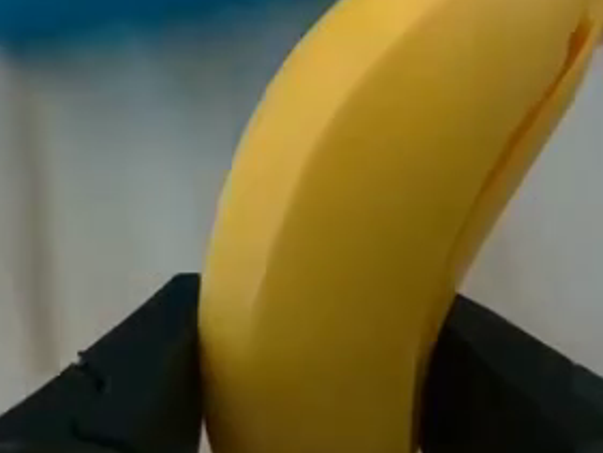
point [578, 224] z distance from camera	7.7 inches
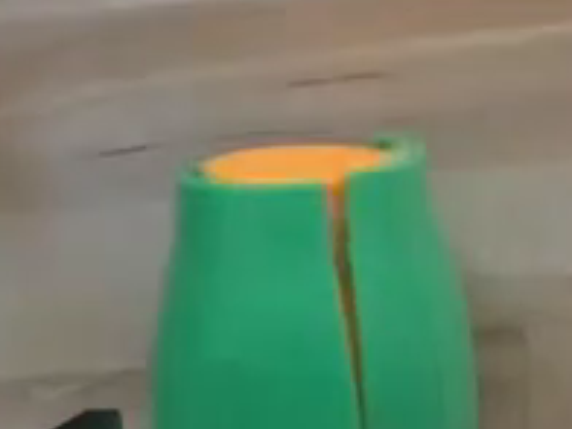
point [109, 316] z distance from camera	7.4 inches
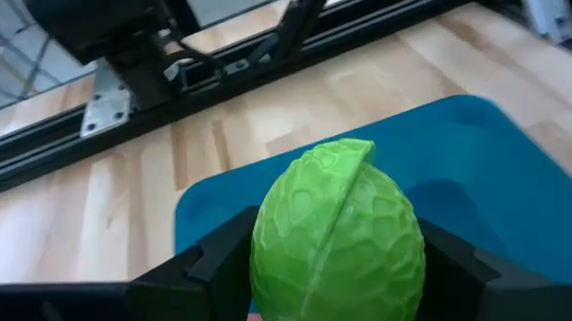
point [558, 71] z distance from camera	9.9 inches
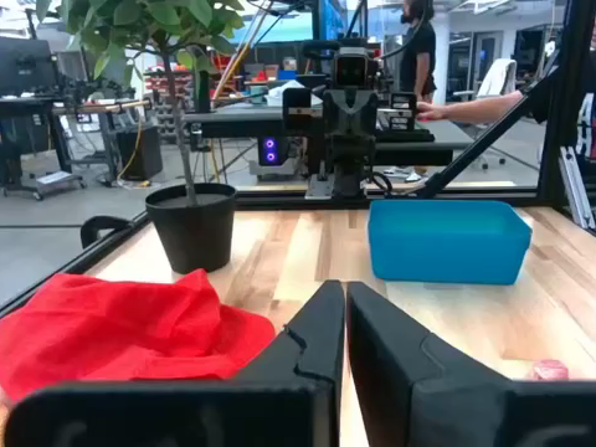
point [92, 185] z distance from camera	169.8 inches
